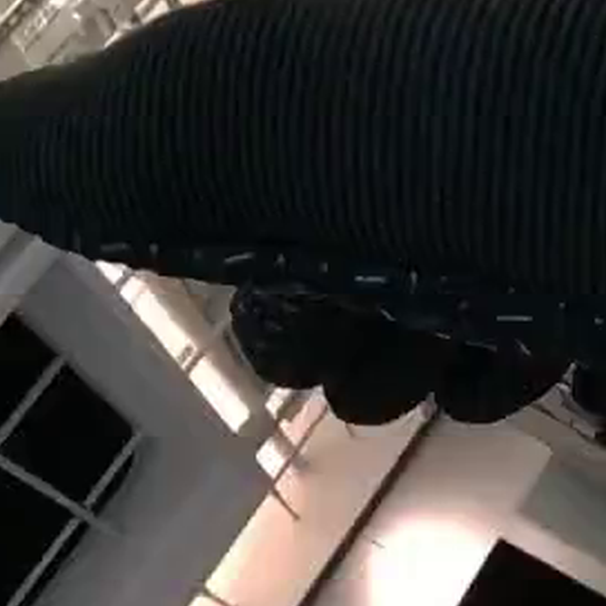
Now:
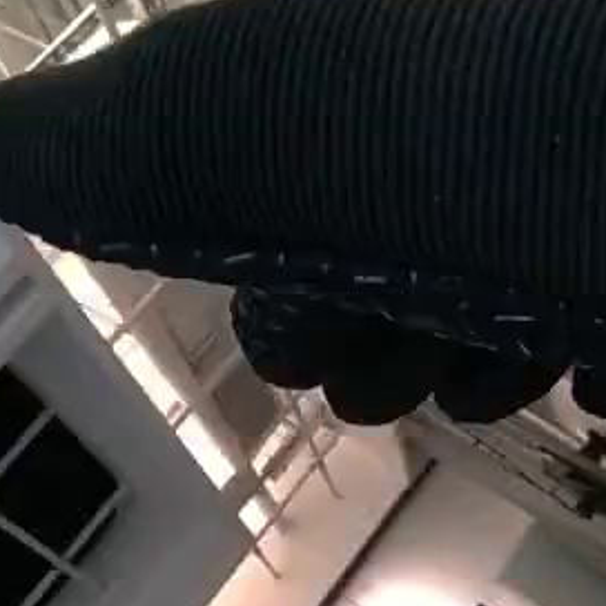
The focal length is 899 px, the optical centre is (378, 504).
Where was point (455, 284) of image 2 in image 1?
on the gripper
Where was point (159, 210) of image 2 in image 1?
on the gripper
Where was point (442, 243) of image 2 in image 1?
on the gripper
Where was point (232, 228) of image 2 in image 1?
on the gripper
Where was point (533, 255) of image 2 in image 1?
on the gripper
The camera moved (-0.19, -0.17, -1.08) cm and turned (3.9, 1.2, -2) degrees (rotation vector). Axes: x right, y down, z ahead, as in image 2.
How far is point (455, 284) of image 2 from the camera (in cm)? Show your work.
Same point in image 1: it moves with the camera, so can't triangulate
Estimated depth ≈ 7.1 cm
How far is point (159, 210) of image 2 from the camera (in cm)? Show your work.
Same point in image 1: it moves with the camera, so can't triangulate
Estimated depth ≈ 7.8 cm
